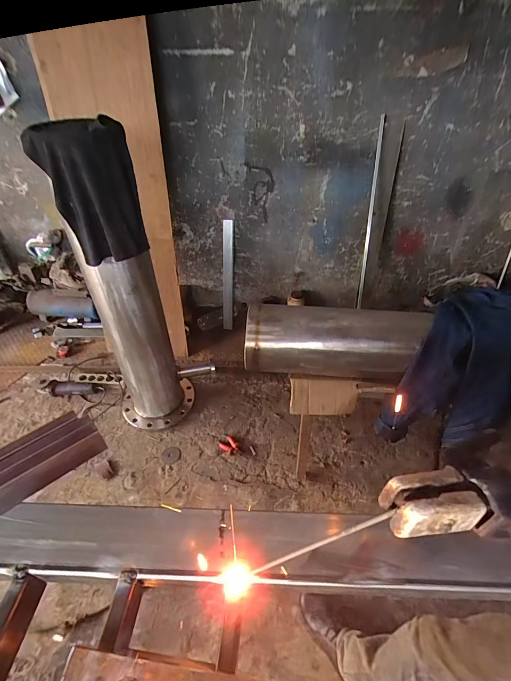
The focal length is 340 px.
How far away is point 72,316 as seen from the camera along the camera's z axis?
2.089 metres

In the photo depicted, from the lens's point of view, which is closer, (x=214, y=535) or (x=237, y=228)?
(x=214, y=535)

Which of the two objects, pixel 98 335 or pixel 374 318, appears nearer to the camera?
pixel 374 318

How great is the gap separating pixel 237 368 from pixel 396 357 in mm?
973

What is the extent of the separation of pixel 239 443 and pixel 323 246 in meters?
1.158

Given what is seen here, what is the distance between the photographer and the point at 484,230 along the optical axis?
1753 mm

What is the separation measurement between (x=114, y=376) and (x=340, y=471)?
3.849ft

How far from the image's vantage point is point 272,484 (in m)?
1.327

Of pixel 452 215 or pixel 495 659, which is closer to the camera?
pixel 495 659

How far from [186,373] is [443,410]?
1011mm

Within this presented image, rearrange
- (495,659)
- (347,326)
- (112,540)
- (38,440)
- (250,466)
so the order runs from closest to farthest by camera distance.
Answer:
(112,540) → (38,440) → (495,659) → (347,326) → (250,466)

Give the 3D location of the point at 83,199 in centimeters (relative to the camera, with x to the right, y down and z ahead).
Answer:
(-43.6, -35.8, 85.0)

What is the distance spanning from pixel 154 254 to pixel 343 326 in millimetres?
1013

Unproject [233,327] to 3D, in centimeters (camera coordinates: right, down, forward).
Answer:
(-13.2, -8.0, 205.6)

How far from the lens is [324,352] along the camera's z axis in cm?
100.9

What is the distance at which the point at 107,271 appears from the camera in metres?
1.027

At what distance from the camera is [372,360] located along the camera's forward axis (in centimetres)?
98.9

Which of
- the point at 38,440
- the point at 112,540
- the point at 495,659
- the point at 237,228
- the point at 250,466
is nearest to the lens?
the point at 112,540

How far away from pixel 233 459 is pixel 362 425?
2.001 feet

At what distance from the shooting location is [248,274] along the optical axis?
204.7 cm

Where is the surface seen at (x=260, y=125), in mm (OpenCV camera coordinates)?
(22, -957, 1491)

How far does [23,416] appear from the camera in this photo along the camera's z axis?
159.0cm

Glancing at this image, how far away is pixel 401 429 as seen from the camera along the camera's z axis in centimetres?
106.0
